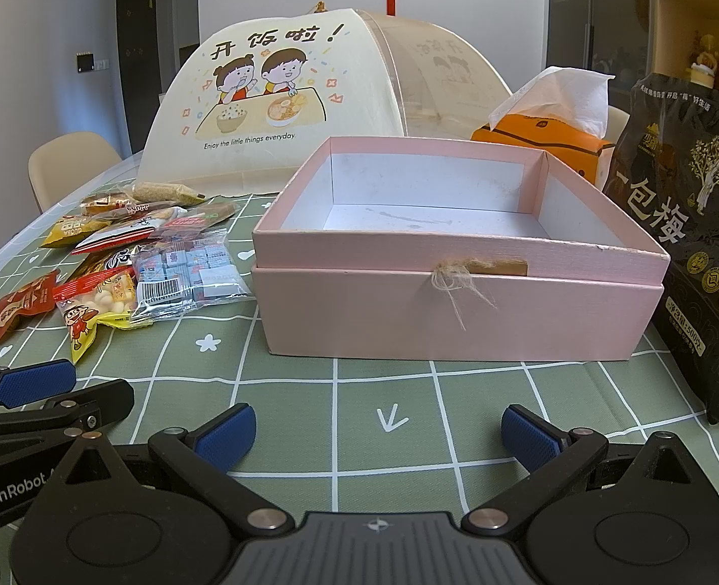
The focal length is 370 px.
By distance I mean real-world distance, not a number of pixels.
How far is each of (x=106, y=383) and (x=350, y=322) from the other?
0.370 feet

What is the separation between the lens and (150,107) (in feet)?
9.812

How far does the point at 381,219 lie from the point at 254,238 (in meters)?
0.177

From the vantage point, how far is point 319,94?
37.4 cm

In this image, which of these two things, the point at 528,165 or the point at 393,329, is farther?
the point at 528,165

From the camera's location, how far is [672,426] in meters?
0.130

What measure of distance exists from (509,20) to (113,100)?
114.72 inches

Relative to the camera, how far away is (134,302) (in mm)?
209

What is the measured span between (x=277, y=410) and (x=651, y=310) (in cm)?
19.2

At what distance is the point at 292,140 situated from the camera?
0.380 m

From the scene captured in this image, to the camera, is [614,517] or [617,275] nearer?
[614,517]

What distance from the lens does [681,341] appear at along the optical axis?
0.160 m

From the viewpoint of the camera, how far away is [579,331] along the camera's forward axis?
6.40 inches

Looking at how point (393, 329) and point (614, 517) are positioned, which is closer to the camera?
point (614, 517)

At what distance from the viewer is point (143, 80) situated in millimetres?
2764

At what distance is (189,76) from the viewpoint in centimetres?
40.5

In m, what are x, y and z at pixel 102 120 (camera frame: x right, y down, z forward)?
(-2.016, -1.386, 2.207)

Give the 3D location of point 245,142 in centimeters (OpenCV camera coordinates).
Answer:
(-13.0, -17.2, 39.1)

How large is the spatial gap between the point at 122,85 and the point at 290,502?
364.2 cm

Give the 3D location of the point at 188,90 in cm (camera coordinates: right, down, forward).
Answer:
(-22.6, -26.8, 40.5)

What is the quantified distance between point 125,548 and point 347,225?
28.5cm

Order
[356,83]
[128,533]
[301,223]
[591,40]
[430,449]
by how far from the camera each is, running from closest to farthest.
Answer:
[128,533]
[430,449]
[301,223]
[356,83]
[591,40]

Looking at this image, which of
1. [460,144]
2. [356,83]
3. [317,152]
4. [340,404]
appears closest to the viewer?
[340,404]
